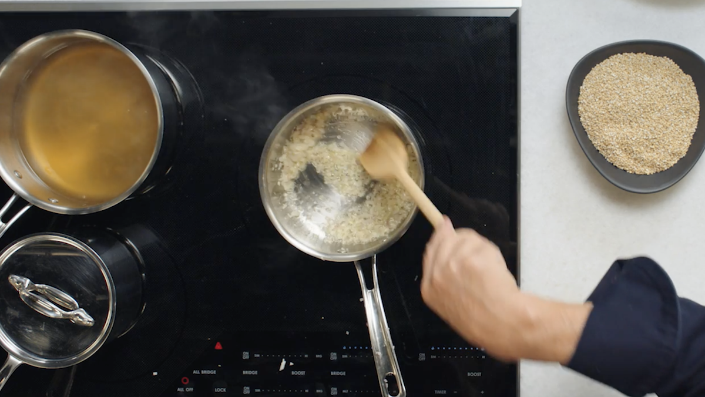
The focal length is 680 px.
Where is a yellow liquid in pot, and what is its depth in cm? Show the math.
Pixel: (88, 122)
Endpoints: (82, 44), (94, 204)
Apparent size = sqrt((94 - 82)**2 + (204 - 44)**2) = 160 px
True size ~ 17.0 cm
Depth = focal length * true size / apparent size = 680 * 17.0 / 160 = 72.2 cm
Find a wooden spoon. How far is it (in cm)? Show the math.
Pixel: (395, 167)
Endpoints: (372, 138), (440, 225)
Apparent size = sqrt((440 - 372)**2 + (225 - 138)**2) = 110 px
True size ~ 11.7 cm
Depth = focal length * true size / apparent size = 680 * 11.7 / 110 = 72.3 cm
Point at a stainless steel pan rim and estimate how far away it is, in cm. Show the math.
Pixel: (289, 126)
Endpoints: (326, 95), (339, 262)
Apparent size = sqrt((339 - 326)**2 + (262 - 95)**2) = 168 px
True size ~ 17.2 cm
Depth = focal length * true size / apparent size = 680 * 17.2 / 168 = 69.6 cm
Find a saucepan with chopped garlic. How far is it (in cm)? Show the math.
Pixel: (334, 180)
Endpoints: (307, 101), (361, 258)
Apparent size = sqrt((361 - 307)**2 + (258 - 101)**2) = 166 px
True size ~ 18.1 cm
Depth = focal length * true size / apparent size = 680 * 18.1 / 166 = 74.1 cm
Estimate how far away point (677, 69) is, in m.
0.73
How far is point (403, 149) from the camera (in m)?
0.72
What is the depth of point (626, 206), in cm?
75.1
